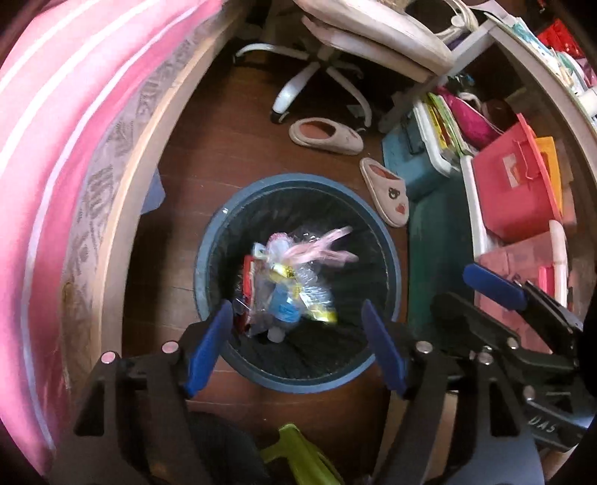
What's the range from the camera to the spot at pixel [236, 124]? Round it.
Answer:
0.61 m
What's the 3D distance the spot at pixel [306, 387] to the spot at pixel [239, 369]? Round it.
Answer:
0.08 m
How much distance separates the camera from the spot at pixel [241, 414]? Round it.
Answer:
0.43 m
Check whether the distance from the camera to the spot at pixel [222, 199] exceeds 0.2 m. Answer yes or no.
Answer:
Yes
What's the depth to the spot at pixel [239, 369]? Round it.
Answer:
0.20 m
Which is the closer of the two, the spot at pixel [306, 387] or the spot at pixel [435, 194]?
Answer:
The spot at pixel [306, 387]
